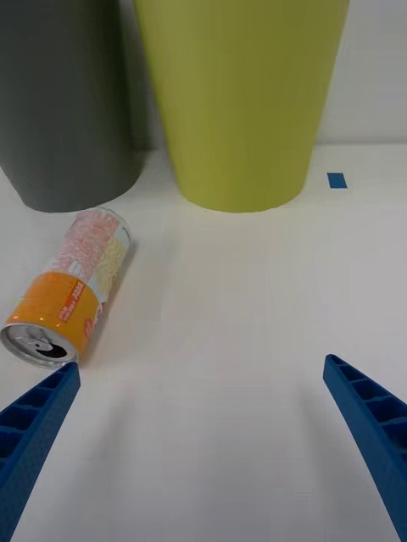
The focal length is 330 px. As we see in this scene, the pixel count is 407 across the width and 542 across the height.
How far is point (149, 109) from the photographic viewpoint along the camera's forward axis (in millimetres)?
456

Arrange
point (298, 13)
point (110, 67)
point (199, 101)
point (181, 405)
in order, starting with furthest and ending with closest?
point (110, 67) > point (199, 101) > point (298, 13) > point (181, 405)

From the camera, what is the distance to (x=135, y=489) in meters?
0.18

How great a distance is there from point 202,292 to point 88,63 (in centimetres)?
23.3

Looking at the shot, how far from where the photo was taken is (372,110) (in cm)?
43.8

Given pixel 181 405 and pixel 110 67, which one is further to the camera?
pixel 110 67

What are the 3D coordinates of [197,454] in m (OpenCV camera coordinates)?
(-0.003, 0.104, 0.188)

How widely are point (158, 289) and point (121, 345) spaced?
0.06 metres

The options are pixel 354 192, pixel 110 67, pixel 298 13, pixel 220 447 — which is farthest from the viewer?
pixel 354 192

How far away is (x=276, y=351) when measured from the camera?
233mm

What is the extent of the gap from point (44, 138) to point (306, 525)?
36.7 cm

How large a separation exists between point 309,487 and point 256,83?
0.28 meters

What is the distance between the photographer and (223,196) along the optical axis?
1.148ft

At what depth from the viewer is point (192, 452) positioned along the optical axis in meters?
0.19

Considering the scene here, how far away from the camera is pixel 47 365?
0.775 ft

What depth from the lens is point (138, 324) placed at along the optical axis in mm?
260

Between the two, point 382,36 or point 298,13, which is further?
point 382,36

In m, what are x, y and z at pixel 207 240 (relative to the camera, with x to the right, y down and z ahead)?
(0.005, -0.032, 0.331)

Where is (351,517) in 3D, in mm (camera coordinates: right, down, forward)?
(73, 121, 162)

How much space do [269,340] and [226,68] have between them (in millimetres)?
211

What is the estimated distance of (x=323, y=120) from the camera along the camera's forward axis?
17.74 inches

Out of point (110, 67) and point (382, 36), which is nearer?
point (110, 67)

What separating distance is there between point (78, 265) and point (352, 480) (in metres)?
0.21
